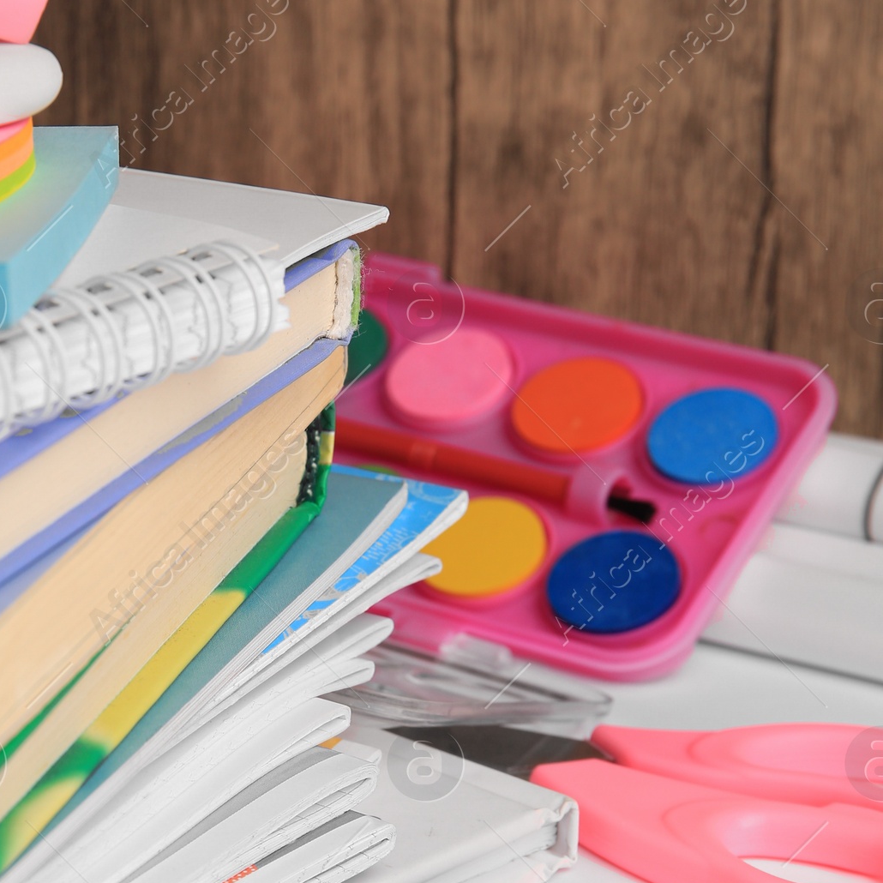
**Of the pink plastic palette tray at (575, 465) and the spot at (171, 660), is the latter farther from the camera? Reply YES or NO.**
NO

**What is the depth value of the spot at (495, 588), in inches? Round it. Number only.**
19

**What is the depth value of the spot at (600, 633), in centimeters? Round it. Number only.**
48

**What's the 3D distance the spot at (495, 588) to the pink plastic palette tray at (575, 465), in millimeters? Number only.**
32

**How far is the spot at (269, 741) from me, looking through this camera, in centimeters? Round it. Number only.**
40

